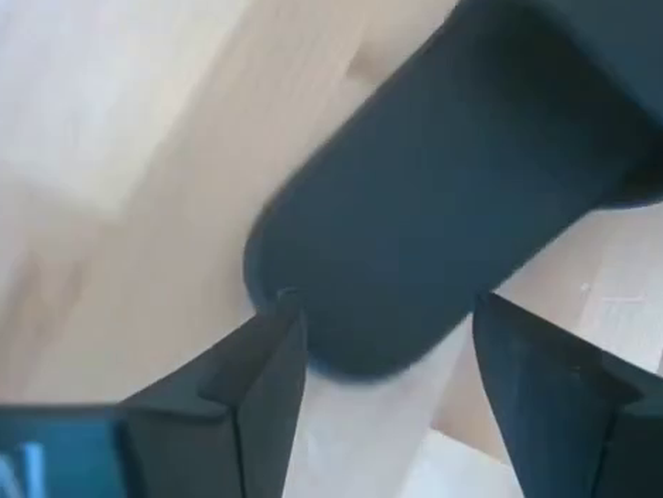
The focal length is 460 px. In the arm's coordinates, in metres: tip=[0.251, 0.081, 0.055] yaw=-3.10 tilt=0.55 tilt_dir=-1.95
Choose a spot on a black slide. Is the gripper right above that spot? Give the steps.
Black slide: pixel (467, 187)
Going straight down, the gripper lands at: (336, 316)
Offset right in the picture ≈ 0.052 m
Offset up in the picture ≈ 0.051 m
Picture right, in the arm's axes = (cos(yaw), sin(yaw)) = (cos(-3.10), sin(-3.10)) = (-0.999, -0.042)
Picture up, in the arm's axes = (-sin(yaw), cos(yaw)) = (0.042, -0.999)
Move = offset right · picture right + offset up · picture up = 0.052 · (-0.999, -0.042) + 0.051 · (0.042, -0.999) = (-0.050, -0.053) m
Goal = tip + move = (0.251, 0.081) + (-0.050, -0.053) = (0.201, 0.028) m
Length of the move = √((-0.050)² + (-0.053)²) = 0.073 m
Lined up (within 0.02 m)? 0.073 ≥ 0.02, so no
